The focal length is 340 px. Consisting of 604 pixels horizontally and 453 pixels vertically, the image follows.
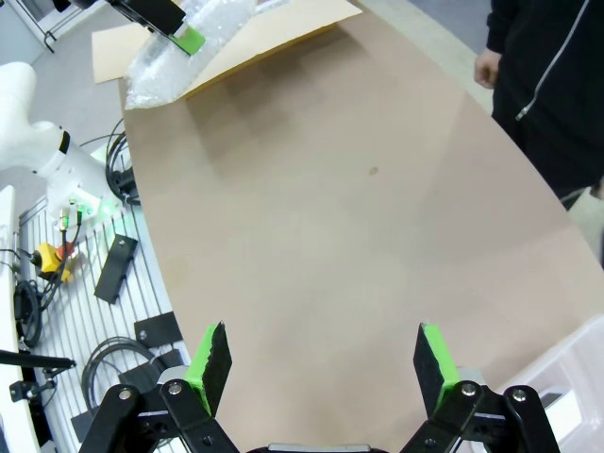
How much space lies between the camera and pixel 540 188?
443 mm

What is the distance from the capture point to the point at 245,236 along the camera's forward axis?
486mm

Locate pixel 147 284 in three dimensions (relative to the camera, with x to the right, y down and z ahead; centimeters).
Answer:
(-32.2, 10.2, 63.8)

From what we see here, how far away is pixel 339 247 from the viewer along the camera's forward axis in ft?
1.512

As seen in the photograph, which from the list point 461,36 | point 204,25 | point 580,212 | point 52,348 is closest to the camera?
point 204,25

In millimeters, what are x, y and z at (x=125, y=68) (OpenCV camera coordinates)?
(-320, -291, 495)

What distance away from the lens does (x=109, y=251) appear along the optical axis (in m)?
0.656

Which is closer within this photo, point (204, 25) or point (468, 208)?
point (204, 25)

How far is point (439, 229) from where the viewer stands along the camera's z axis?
448mm

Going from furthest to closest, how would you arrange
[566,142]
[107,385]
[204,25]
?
1. [107,385]
2. [566,142]
3. [204,25]

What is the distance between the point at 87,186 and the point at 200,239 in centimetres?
38.5

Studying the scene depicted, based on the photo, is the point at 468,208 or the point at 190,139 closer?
the point at 468,208

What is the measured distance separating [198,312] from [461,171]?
1.424ft

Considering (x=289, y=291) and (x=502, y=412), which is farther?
(x=289, y=291)

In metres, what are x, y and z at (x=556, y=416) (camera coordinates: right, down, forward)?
(0.287, 0.210, 0.279)

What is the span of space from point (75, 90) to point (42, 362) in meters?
2.320

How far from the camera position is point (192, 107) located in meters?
0.594

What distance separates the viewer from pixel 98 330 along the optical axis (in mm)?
611

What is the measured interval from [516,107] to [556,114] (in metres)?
0.089

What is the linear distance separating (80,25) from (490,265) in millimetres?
3752

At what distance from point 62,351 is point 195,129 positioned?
57.1 cm

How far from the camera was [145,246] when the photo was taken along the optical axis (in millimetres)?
669

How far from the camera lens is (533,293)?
1.301 feet
